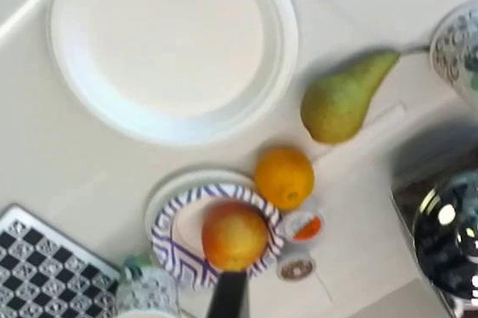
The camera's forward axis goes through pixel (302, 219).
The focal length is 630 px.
(1) Using the camera axes x right, y up, z backward, what are the x, y, z coordinates of the pear in centimeters?
Solution: 3.4, 12.2, -60.9
